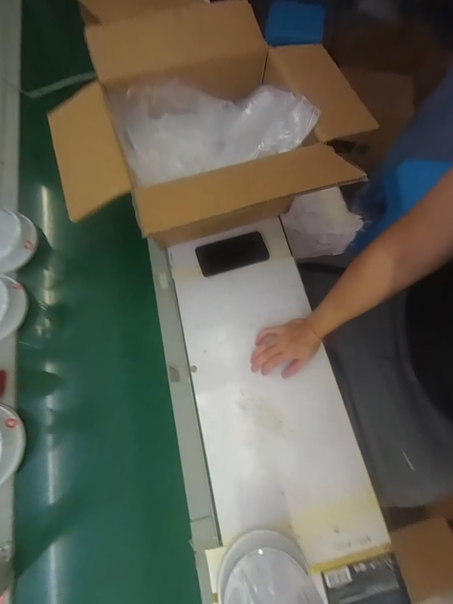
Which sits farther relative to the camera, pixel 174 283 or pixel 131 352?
pixel 131 352

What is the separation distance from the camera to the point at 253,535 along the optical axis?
1.399 ft

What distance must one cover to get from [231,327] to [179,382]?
0.519 feet

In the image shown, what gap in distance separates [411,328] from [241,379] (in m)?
0.320

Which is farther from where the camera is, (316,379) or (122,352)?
(122,352)

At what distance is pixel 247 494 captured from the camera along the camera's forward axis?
463 mm

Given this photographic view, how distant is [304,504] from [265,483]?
80 millimetres

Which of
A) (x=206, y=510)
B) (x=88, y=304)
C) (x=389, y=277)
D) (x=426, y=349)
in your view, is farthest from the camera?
(x=88, y=304)

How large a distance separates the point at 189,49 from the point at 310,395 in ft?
2.735

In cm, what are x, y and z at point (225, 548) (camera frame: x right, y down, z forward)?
(-0.1, 42.7, 43.1)

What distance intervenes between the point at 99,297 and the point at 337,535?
798 mm

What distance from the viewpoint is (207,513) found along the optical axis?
1.491 feet

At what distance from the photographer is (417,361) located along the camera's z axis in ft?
1.340

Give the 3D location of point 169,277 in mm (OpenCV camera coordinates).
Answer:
(-131, -55, 571)

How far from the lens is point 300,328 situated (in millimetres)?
520

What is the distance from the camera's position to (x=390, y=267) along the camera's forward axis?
0.335m

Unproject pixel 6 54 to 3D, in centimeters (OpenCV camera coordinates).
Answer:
(-63.9, -71.9, 72.2)

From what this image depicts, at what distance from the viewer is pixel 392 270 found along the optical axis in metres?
0.335

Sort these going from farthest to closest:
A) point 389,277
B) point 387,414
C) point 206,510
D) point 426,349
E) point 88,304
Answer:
point 88,304 > point 387,414 > point 206,510 > point 426,349 > point 389,277

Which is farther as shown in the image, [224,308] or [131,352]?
[131,352]

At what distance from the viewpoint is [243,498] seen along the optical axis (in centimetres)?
45.9

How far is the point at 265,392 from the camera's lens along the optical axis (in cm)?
52.2

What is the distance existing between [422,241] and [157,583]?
0.931 metres
